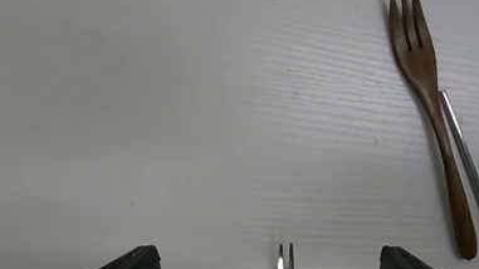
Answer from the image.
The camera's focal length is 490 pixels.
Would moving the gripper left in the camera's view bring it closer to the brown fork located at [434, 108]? no
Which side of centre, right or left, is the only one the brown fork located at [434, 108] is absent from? left
